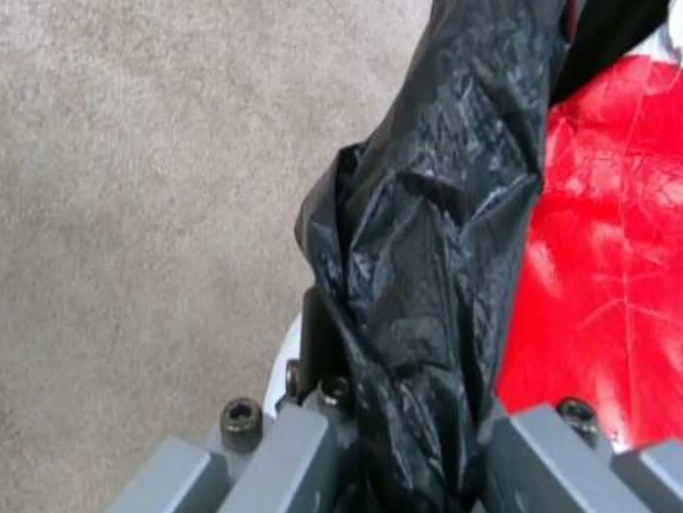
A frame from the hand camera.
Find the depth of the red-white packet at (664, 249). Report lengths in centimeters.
I'd say 13.3 cm.
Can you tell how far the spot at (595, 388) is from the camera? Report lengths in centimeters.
About 12.5 cm from the camera.
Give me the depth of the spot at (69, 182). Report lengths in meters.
Estimated at 0.454 m.
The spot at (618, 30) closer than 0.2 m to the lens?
Yes.
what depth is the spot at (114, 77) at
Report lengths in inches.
Maybe 20.0 in.
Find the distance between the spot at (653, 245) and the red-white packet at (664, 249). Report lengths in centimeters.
Roughly 0.3 cm.
